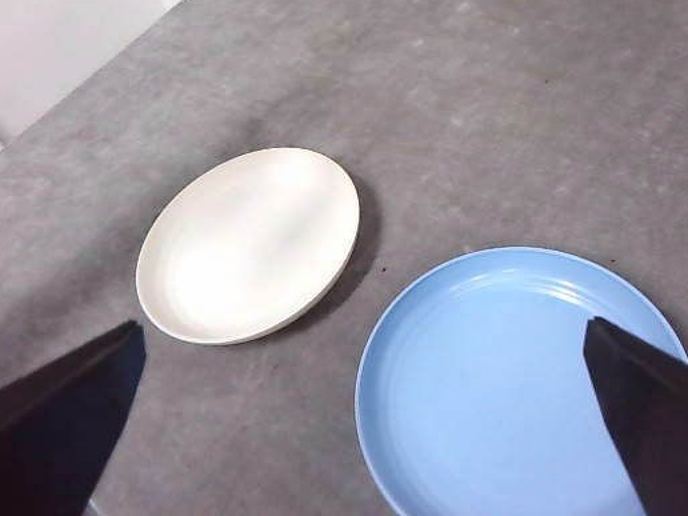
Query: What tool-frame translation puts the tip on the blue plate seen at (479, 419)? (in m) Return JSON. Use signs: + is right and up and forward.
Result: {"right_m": 0.071, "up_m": -0.195, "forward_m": 0.195}
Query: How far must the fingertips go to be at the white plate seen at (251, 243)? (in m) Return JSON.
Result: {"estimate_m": 0.420}
